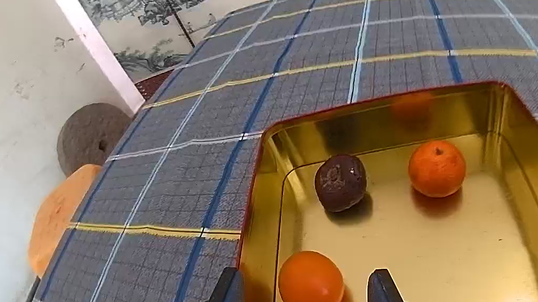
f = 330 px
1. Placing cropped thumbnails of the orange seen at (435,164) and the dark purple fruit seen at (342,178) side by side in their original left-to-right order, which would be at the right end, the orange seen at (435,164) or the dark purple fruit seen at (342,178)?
the orange
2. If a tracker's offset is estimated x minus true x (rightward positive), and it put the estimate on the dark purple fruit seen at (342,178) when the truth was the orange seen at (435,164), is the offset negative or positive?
negative
